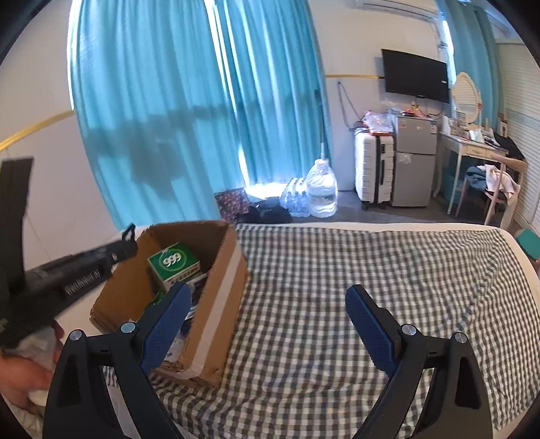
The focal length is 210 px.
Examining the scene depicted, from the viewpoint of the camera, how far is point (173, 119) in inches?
41.97

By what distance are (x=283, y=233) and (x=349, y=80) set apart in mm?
1714

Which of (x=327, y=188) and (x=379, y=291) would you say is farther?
(x=327, y=188)

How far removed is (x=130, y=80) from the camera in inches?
27.52

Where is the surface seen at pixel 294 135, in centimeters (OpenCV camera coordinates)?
(23.6, -81.5, 192.1)

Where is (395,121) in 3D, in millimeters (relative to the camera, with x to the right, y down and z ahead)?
(957, -760, 1266)

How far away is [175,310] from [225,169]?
74.03 inches

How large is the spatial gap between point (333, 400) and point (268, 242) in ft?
1.235

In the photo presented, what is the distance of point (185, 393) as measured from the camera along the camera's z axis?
0.771 feet

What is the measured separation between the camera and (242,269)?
402 millimetres

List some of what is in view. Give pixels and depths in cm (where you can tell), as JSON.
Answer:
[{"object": "white suitcase", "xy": [374, 171], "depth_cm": 147.7}, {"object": "green box", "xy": [174, 262], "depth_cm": 39.1}, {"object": "cardboard box", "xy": [221, 304], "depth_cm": 29.4}, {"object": "small grey fridge", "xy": [414, 161], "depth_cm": 133.7}, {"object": "checked cloth", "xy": [371, 270], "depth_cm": 40.4}, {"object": "large water bottle", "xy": [322, 188]}]

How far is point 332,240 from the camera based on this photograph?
475mm

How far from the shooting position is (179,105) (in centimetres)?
109.4

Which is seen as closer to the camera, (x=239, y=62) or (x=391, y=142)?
(x=391, y=142)

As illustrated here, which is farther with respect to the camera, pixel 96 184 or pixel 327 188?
pixel 327 188

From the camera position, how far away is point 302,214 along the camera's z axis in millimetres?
1689

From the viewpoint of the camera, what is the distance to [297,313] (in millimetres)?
361

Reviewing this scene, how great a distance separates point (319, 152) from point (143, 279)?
1897 mm
